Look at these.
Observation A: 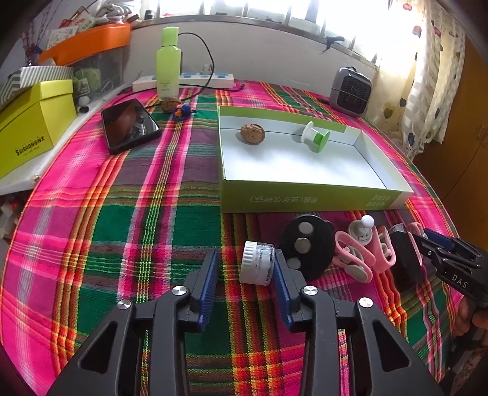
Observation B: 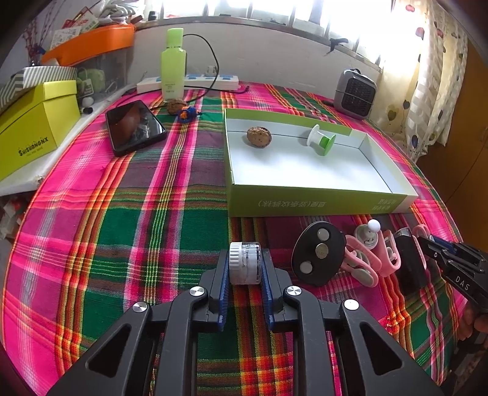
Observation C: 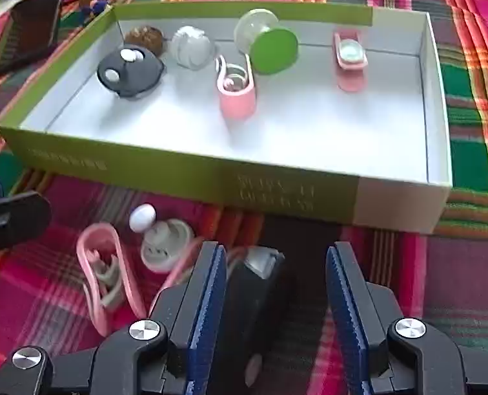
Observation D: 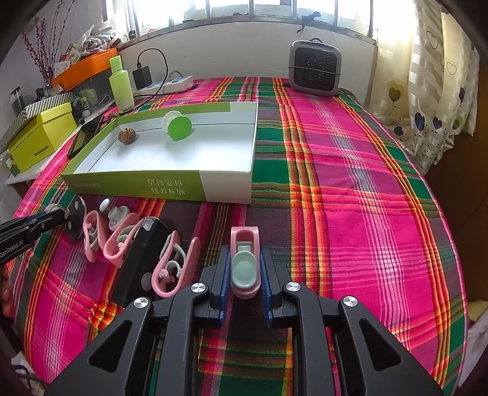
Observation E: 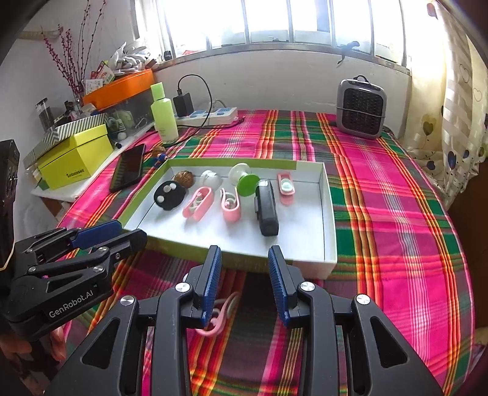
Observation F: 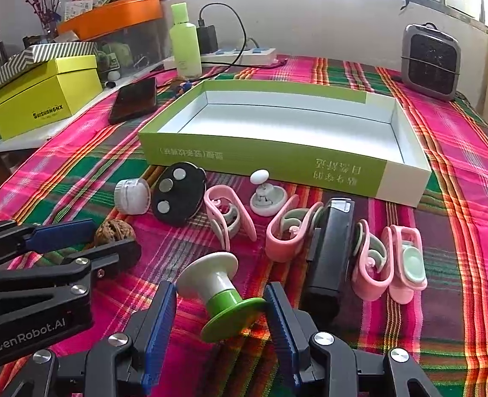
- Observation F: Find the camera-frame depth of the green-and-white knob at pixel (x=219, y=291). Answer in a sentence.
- The image puts the green-and-white knob at pixel (x=219, y=291) at a depth of 110 millimetres.
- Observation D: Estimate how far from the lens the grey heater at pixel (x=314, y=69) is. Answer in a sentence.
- Looking through the camera, the grey heater at pixel (x=314, y=69) is about 308 millimetres away.
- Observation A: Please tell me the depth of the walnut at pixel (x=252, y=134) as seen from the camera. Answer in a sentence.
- The estimated depth of the walnut at pixel (x=252, y=134) from the camera is 207 millimetres.
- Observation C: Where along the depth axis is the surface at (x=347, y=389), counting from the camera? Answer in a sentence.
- Measured from the camera, the surface at (x=347, y=389) is 135 millimetres away.
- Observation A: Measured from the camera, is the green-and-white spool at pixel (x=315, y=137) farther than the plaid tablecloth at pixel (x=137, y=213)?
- yep
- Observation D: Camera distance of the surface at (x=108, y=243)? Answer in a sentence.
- Measured from the camera, the surface at (x=108, y=243) is 118 millimetres away.
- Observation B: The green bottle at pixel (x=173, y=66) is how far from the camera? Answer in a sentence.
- The green bottle at pixel (x=173, y=66) is at a depth of 252 millimetres.
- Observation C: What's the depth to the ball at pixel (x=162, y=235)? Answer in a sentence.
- From the lens, the ball at pixel (x=162, y=235) is about 166 millimetres away.
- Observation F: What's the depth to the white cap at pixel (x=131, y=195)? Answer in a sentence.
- The distance between the lens and the white cap at pixel (x=131, y=195) is 177 millimetres.
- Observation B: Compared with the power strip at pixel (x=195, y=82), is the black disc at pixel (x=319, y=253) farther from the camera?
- nope
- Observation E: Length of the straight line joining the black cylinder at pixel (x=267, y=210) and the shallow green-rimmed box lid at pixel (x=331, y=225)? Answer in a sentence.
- The direct distance between the black cylinder at pixel (x=267, y=210) and the shallow green-rimmed box lid at pixel (x=331, y=225) works out to 68 millimetres.
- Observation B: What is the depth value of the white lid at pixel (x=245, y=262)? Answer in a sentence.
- The white lid at pixel (x=245, y=262) lies at roughly 103 millimetres from the camera.
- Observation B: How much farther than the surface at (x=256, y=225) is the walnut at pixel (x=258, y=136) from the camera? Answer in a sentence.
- Taking the surface at (x=256, y=225) as the reference, the walnut at pixel (x=258, y=136) is farther away by 54 millimetres.
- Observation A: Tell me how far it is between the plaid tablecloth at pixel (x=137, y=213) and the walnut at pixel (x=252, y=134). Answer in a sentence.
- A straight line from the plaid tablecloth at pixel (x=137, y=213) to the walnut at pixel (x=252, y=134) would be 150 millimetres long.
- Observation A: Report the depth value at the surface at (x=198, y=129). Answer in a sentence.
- The surface at (x=198, y=129) has a depth from the camera of 231 millimetres.
